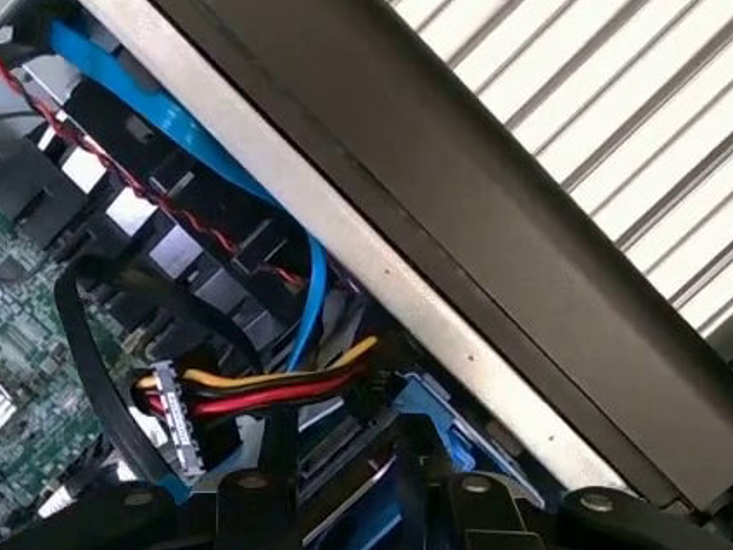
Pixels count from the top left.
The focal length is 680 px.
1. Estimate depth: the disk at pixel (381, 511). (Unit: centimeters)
approx. 21.9 cm
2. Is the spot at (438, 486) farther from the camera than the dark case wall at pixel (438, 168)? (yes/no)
no
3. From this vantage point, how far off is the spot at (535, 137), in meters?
approx. 0.334 m
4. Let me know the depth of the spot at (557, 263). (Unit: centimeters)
approx. 15.9 cm
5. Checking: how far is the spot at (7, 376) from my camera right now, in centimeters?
approx. 30.9 cm
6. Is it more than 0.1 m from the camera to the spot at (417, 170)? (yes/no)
yes
